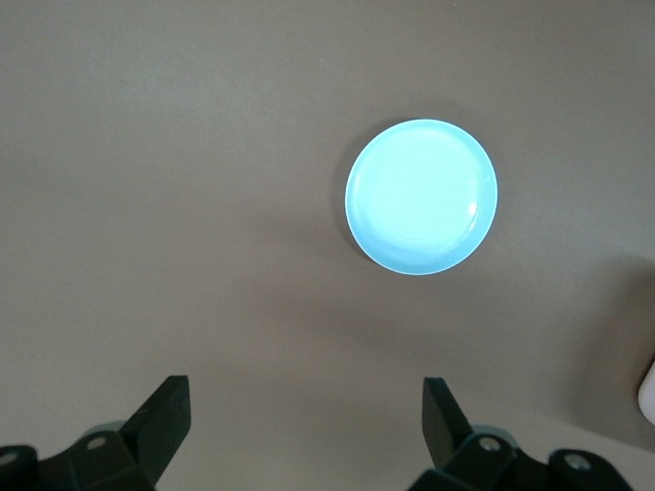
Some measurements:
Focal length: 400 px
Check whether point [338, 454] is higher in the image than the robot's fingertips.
no
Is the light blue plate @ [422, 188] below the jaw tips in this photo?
no
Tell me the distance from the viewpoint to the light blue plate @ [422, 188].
485 millimeters
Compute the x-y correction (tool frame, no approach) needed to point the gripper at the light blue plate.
right 121 millimeters; up 108 millimeters
